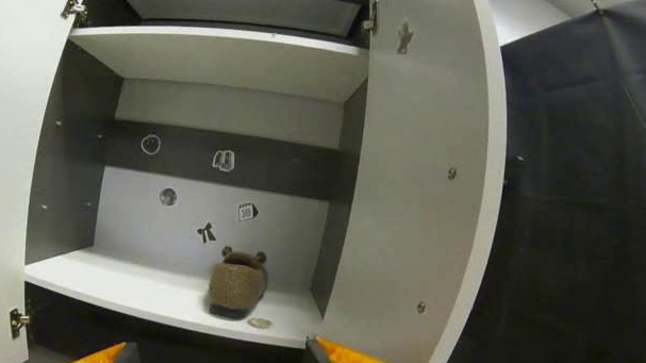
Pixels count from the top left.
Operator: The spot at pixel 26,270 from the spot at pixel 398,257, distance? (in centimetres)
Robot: The distance is about 51.6 cm.
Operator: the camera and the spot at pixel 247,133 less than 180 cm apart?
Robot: yes
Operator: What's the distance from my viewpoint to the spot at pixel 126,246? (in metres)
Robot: The depth is 0.643 m.
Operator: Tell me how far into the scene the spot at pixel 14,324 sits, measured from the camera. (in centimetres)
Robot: About 30.4 cm.
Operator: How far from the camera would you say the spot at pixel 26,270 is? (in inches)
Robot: 13.8 in.
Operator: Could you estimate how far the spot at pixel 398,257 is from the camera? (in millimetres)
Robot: Depth: 275 mm.
